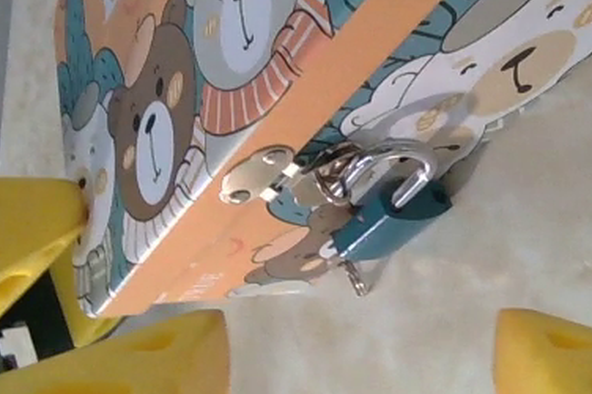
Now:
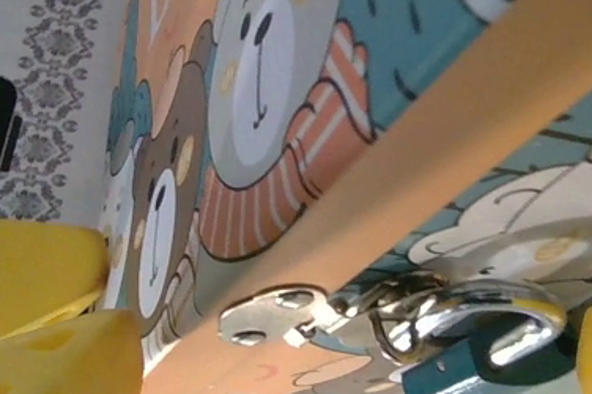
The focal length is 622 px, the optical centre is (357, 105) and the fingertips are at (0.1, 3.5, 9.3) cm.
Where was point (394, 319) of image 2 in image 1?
[331, 177]
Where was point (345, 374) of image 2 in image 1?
[289, 248]
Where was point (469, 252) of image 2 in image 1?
[377, 125]
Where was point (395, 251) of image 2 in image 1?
[333, 124]
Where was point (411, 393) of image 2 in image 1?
[341, 243]
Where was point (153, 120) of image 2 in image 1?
[125, 75]
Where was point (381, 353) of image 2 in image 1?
[319, 217]
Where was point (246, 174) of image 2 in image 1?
[242, 77]
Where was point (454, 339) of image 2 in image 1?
[370, 195]
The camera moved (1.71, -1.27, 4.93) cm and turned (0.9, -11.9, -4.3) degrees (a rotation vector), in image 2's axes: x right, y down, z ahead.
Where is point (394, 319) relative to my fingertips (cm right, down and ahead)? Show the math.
Match in image 1: (331, 177)
Lens distortion: small
Without the rotation = (331, 177) rotated by (-0.9, 11.9, 4.3) degrees = (455, 191)
Parallax in y = 191 - 319 = -128 px
Pixels from centre = 191 - 105 = 86 px
Depth = (focal length · move down - pixels from centre · move ahead) / parallax = (622 · (-1.27) - 86 · 4.93) / (-128) = (-789.94 - 423.98) / (-128) = -1213.92 / (-128) = 9.5 cm
Right of the camera = (x - centre x) · depth / focal length = (394 - 357) · 9.5 / 622 = 0.6 cm
Down from the camera = (y - centre y) · depth / focal length = (319 - 105) · 9.5 / 622 = 3.3 cm
From the fingertips = (right, down, depth) - fingertips = (0.6, 3.3, 9.5) - (0.1, 3.5, 9.3) = (0.5, -0.2, 0.2) cm
If I closed now, would that point be between the fingertips? yes
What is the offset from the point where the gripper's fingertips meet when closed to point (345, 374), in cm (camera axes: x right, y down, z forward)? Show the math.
Match in image 1: (289, 248)
Lens distortion: small
Without the rotation = (289, 248) rotated by (-0.9, 11.9, 4.3) degrees = (408, 257)
Parallax in y = 257 - 374 = -117 px
Pixels from centre = 257 - 105 = 152 px
Depth = (focal length · move down - pixels from centre · move ahead) / parallax = (622 · (-1.27) - 152 · 4.93) / (-117) = (-789.94 - 749.36) / (-117) = -1539.3 / (-117) = 13.2 cm
Right of the camera = (x - centre x) · depth / focal length = (345 - 357) · 13.2 / 622 = -0.3 cm
Down from the camera = (y - centre y) · depth / focal length = (374 - 105) · 13.2 / 622 = 5.7 cm
From the fingertips = (right, down, depth) - fingertips = (-0.3, 5.7, 13.2) - (0.1, 3.5, 9.3) = (-0.4, 2.2, 3.9) cm
If I closed now, would that point be between the fingertips? no
